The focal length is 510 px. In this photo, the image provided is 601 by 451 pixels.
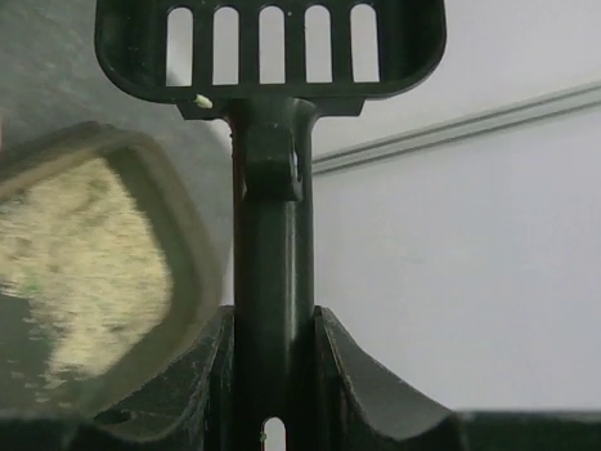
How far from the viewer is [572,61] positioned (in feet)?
2.23

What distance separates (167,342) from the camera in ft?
1.88

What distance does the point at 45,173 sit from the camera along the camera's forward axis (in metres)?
0.46

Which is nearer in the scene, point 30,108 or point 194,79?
point 194,79

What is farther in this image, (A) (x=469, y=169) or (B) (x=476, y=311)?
(A) (x=469, y=169)

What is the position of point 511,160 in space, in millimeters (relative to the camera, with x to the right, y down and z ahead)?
(302, -92, 737)

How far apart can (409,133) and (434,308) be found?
308 millimetres

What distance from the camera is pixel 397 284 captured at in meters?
0.69

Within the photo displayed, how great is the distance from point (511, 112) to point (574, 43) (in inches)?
4.81

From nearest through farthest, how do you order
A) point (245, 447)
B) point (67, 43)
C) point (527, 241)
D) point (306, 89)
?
1. point (245, 447)
2. point (306, 89)
3. point (67, 43)
4. point (527, 241)

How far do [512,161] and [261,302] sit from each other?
0.69 metres

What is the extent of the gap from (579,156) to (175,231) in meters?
0.54

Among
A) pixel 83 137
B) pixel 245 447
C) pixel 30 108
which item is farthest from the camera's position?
pixel 30 108

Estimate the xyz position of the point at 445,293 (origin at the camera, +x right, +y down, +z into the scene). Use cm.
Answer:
(18.8, 8.8, 65.2)

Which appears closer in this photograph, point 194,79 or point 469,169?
point 194,79

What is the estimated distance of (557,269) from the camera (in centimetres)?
60.9

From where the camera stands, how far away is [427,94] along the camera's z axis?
2.481 feet

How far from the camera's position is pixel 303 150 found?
0.470 feet

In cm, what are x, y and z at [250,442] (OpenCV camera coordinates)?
(-1.3, 5.5, 12.3)

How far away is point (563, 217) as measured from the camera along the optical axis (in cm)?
64.4

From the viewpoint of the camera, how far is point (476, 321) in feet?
2.00

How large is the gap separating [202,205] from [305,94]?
2.076ft

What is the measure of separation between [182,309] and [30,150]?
24.3 centimetres
